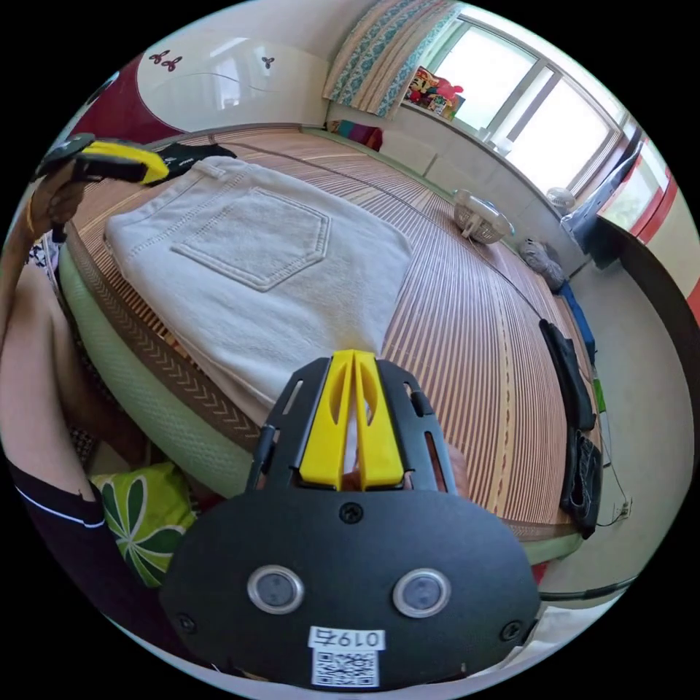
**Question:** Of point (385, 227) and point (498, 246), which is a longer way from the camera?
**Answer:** Ranking point (385, 227) and point (498, 246) by depth, the farther comes out as point (498, 246).

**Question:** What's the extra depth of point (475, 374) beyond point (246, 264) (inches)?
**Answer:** Point (475, 374) is farther from the camera than point (246, 264) by 7 in.

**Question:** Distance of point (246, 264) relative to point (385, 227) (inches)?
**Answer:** The Euclidean distance from point (385, 227) to point (246, 264) measures 13 in.

